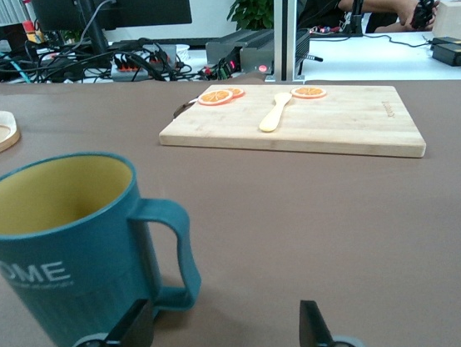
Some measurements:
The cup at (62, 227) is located 9.0 centimetres from the end effector's fingertips.
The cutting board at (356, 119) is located 35.9 centimetres from the end effector's fingertips.
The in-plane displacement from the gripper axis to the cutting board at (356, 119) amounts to 16.0 centimetres right and 14.9 centimetres up.
